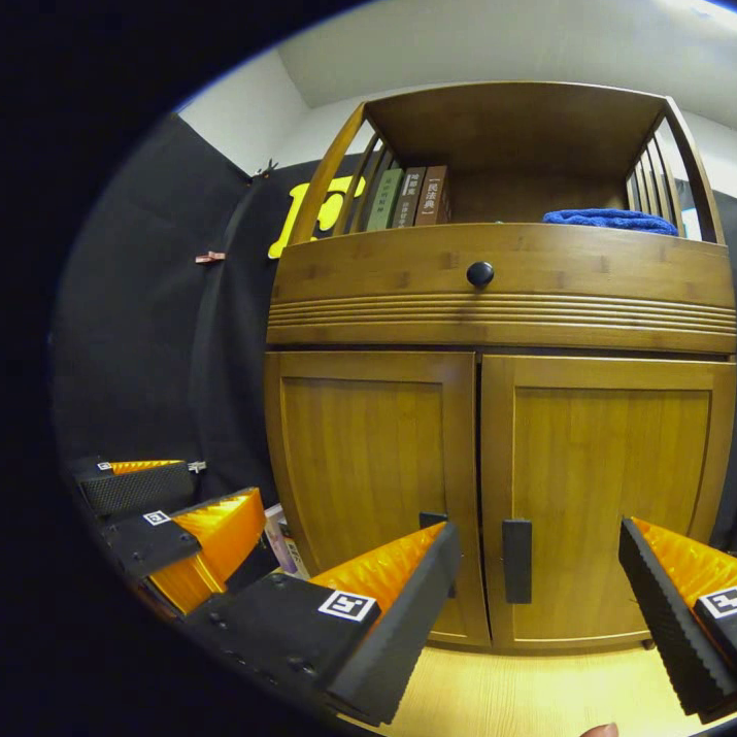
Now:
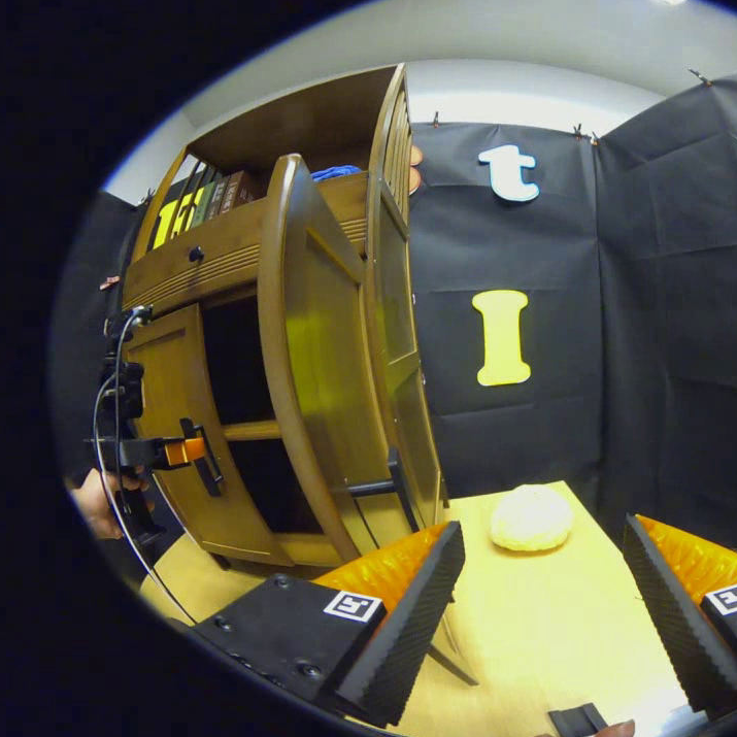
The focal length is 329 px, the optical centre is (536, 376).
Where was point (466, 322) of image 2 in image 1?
hidden
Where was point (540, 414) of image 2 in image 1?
hidden
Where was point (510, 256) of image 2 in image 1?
hidden
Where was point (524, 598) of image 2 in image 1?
hidden
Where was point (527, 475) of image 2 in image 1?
hidden
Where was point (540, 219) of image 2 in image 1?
hidden
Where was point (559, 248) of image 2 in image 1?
hidden
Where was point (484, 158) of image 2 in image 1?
hidden
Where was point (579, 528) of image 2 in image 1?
hidden
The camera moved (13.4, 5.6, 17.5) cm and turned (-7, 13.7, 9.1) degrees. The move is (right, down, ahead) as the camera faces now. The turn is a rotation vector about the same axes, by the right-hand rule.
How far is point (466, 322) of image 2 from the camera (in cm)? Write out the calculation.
In image 1: hidden, so can't triangulate
Depth by eye ≈ 93.9 cm
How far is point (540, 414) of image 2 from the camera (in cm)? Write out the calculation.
In image 1: hidden, so can't triangulate
Depth by eye ≈ 104.4 cm
